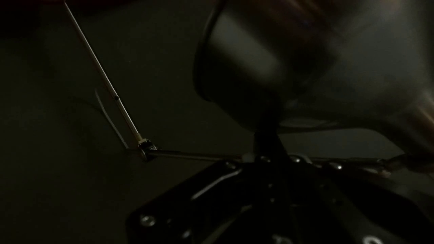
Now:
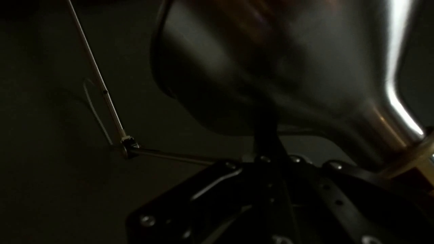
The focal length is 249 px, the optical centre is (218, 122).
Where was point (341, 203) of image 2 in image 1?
on the gripper
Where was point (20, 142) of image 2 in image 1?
[41, 155]
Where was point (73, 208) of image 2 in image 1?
[98, 214]
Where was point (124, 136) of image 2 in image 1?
[140, 139]
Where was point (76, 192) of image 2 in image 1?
[100, 199]
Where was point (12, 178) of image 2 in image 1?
[37, 190]
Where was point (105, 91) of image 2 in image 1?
[117, 97]
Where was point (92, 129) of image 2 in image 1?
[107, 136]
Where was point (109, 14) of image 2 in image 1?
[111, 19]
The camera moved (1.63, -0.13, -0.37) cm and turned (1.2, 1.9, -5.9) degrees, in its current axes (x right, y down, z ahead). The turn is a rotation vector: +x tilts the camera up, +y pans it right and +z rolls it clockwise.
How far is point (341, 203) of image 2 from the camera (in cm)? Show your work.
Same point in image 1: it moves with the camera, so can't triangulate
Depth by eye ≈ 8.8 cm
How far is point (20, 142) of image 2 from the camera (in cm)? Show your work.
Same point in image 1: (41, 155)
Lens distortion: small
With the camera's turn undone = (41, 155) rotated by (-1.2, -1.9, 5.9) degrees = (25, 142)
Shift in x = 25 − 20 = 5 px, too small to triangulate
Depth by eye ≈ 72.9 cm
